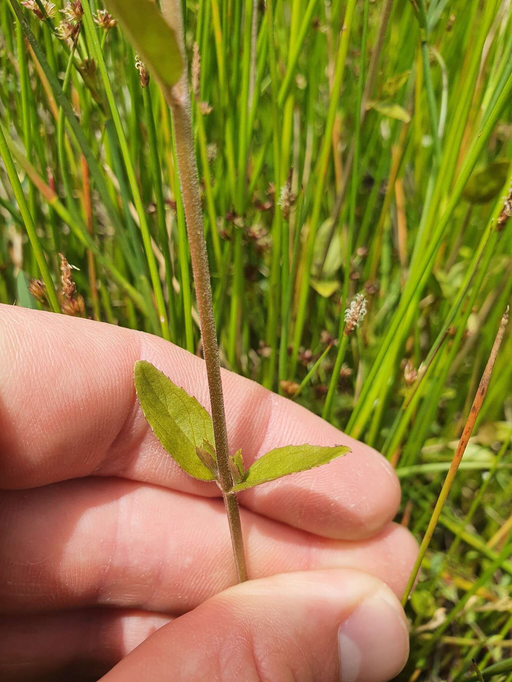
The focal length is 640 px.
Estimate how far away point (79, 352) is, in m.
0.204
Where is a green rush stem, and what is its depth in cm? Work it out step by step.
Position in the image: (158, 202)
Edges: (146, 86), (175, 342)
Apparent span = √((175 − 146)² + (342 − 86)²) = 258 px
True span ≈ 7.9 cm
Depth = focal length × true span ÷ apparent span = 640 × 7.9 ÷ 258 = 19.6 cm
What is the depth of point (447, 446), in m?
0.269
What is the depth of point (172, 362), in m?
0.219
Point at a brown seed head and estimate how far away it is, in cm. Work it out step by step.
Position in the image: (67, 279)
Edges: (61, 253), (70, 297)
Apparent span = √((70 − 61)² + (297 − 253)²) = 45 px
True span ≈ 1.3 cm
Depth = focal length × true span ÷ apparent span = 640 × 1.3 ÷ 45 = 18.5 cm
